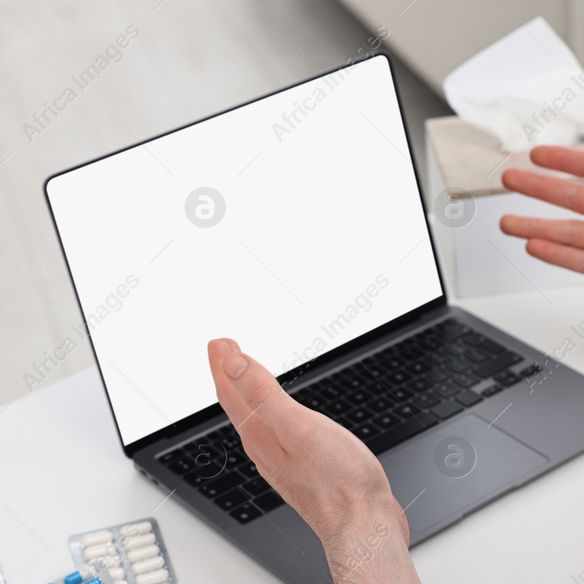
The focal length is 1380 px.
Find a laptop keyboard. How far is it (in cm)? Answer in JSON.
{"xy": [365, 409], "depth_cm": 94.2}
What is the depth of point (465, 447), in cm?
90.9
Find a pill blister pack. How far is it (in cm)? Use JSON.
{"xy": [127, 556], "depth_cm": 86.8}
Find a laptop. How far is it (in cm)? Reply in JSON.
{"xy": [310, 314], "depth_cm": 96.2}
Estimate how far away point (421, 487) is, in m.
0.884
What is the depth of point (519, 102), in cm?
113.4
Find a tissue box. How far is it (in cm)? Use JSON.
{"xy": [485, 189], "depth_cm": 107.3}
